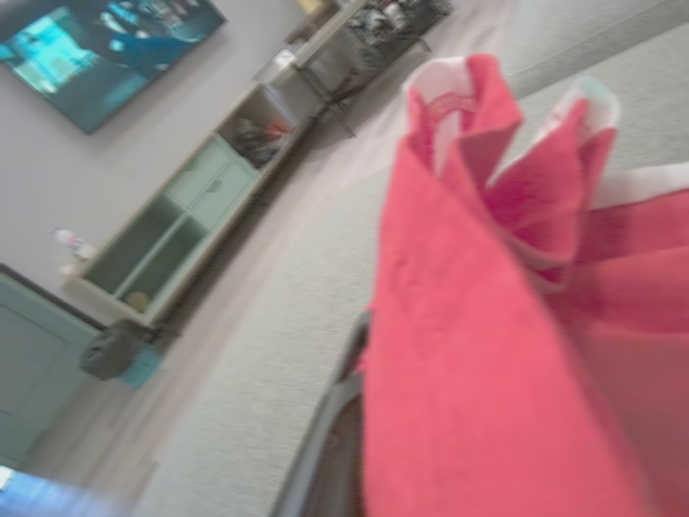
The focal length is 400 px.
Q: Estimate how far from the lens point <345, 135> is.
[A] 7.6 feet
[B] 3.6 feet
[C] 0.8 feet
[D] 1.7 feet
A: A
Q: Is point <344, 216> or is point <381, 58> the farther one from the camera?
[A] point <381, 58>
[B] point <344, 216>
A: A
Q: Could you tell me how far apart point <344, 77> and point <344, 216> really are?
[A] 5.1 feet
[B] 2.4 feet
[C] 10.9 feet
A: C
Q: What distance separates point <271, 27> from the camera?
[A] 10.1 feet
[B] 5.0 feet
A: A
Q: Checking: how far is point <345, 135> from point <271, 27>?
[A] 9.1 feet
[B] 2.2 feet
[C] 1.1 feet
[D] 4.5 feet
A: D
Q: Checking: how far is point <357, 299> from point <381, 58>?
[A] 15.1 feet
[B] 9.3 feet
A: B
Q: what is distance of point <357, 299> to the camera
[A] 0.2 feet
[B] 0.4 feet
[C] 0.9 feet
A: C
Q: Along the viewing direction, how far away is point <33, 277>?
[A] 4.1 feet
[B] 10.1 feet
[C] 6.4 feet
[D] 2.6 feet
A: C
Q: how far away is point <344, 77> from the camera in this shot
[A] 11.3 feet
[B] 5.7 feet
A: A
